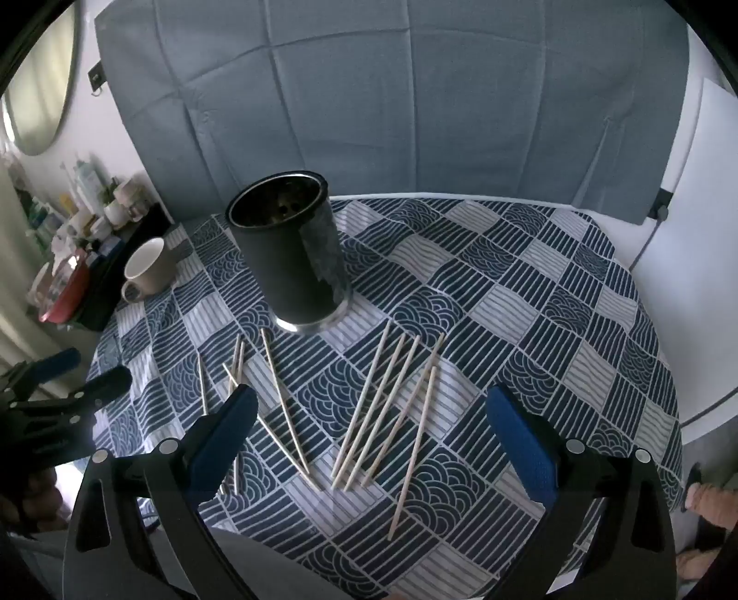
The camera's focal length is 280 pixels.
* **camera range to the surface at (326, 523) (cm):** 22
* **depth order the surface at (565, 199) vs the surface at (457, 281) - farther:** surface at (565, 199)
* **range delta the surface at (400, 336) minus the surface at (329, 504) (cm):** 11
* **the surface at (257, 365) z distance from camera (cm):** 33
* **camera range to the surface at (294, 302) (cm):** 31
